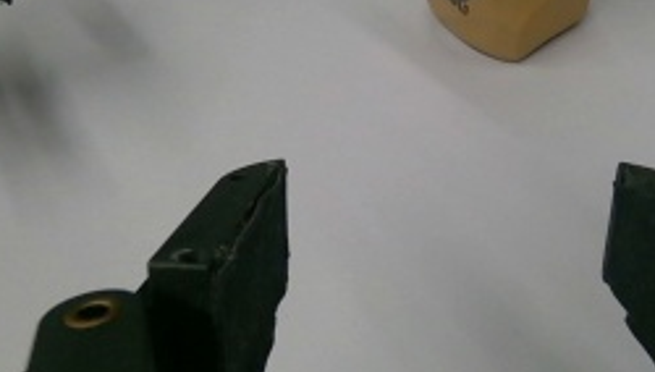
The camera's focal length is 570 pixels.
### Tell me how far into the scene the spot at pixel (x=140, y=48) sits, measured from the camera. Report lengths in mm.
364 millimeters.

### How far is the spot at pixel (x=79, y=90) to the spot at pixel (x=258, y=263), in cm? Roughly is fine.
31 centimeters.

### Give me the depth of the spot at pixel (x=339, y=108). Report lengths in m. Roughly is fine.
0.28 meters.

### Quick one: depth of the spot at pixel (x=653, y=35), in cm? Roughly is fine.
24 centimeters.

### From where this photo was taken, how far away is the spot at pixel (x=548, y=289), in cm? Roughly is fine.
19 centimeters.

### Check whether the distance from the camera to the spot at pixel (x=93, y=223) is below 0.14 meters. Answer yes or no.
No.

